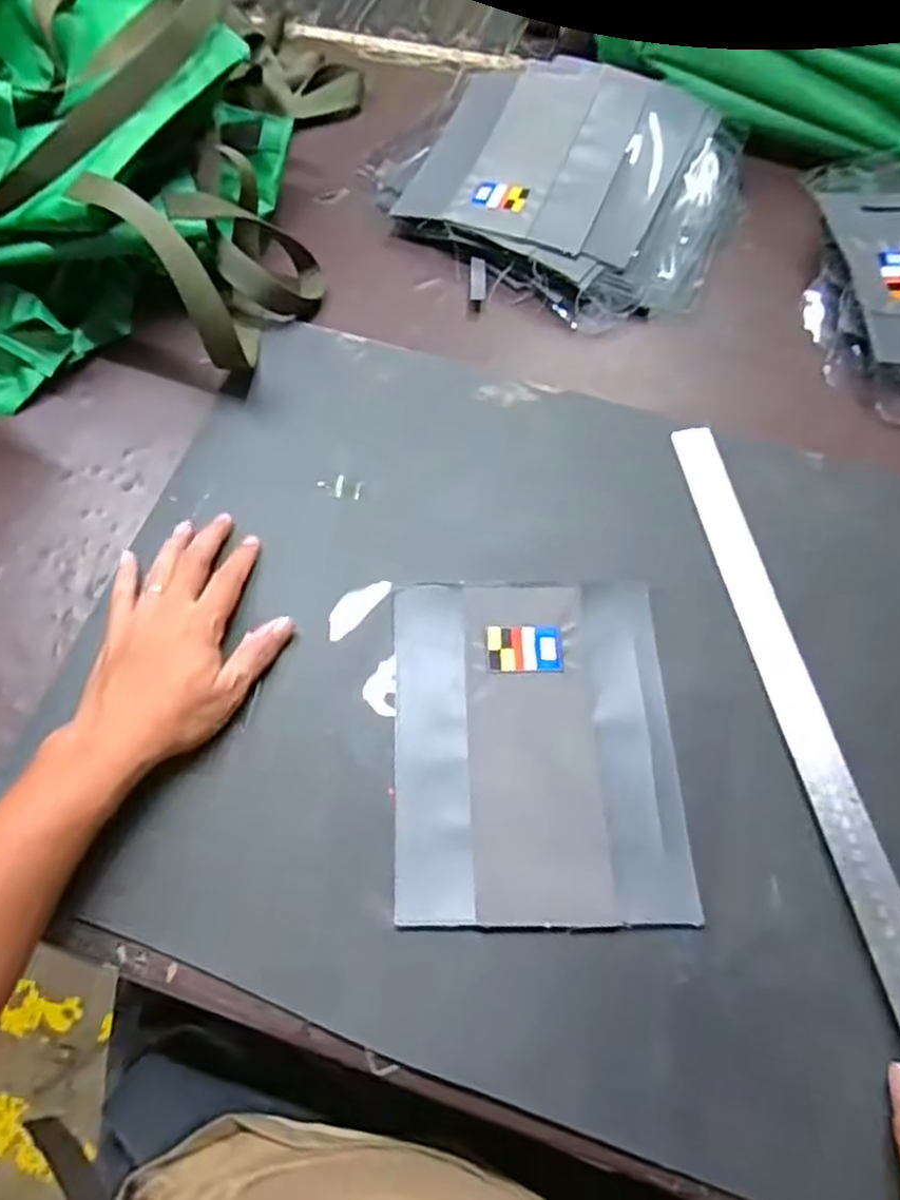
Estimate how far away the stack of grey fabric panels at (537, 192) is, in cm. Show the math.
Edge pixels: (401, 156), (683, 312)
Actual size ≈ 29.8 cm
Size in the image = √((683 - 401)² + (312 - 156)²) = 322 px
Focal length ≈ 730 px
Distance from the camera = focal length · actual size / size in the image = 730 · 29.8 / 322 = 67.6 cm
